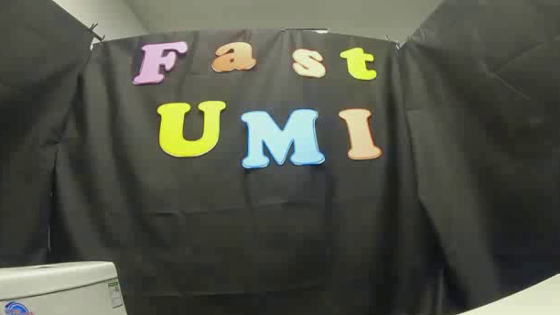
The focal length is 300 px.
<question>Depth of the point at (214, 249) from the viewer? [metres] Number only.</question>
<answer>1.18</answer>
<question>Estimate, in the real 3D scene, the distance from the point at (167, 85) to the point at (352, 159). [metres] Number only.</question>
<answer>1.06</answer>
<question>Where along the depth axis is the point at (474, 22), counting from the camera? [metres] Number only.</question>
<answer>1.07</answer>
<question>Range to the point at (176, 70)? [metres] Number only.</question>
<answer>1.55</answer>
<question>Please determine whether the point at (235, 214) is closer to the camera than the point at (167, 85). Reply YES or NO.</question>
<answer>YES</answer>
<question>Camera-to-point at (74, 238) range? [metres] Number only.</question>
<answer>1.06</answer>
